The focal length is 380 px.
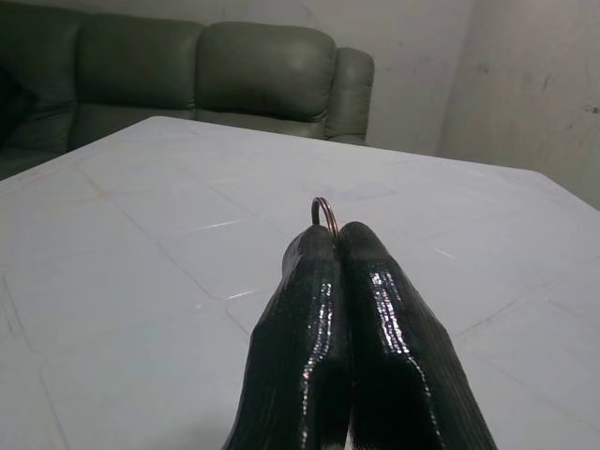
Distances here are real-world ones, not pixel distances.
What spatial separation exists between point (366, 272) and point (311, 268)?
10 mm

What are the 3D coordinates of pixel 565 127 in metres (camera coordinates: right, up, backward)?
(0.601, 0.206, -0.866)

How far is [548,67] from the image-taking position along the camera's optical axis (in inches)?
37.39

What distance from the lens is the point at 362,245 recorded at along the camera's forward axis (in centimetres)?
8.2

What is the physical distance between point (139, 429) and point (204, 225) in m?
0.22

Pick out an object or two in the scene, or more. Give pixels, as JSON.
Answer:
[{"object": "key ring", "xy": [325, 208]}]

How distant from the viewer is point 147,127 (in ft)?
2.74

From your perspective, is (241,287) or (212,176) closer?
(241,287)

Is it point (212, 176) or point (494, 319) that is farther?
point (212, 176)

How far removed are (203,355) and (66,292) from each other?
0.12m

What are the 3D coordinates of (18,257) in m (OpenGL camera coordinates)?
(-0.216, -0.030, -0.297)

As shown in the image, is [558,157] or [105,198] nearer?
[105,198]

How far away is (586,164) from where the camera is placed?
802 millimetres

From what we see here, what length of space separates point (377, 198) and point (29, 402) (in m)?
0.41

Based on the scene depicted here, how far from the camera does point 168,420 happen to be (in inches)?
7.30

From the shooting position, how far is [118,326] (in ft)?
0.79

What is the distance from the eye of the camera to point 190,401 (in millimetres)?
196

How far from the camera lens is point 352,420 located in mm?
65
